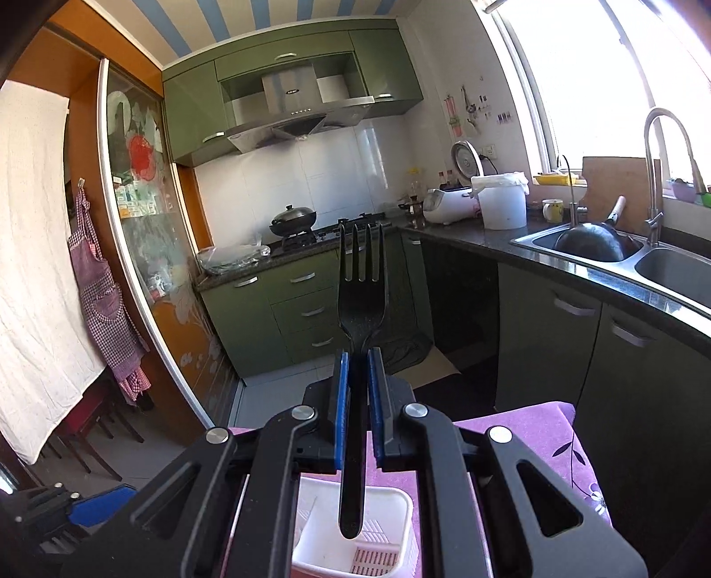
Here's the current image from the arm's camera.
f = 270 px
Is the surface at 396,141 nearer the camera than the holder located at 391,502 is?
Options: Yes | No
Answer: No
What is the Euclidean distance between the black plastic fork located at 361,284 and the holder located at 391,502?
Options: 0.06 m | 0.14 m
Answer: 0.14 m
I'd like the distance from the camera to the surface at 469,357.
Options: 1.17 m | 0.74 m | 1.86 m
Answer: 1.17 m
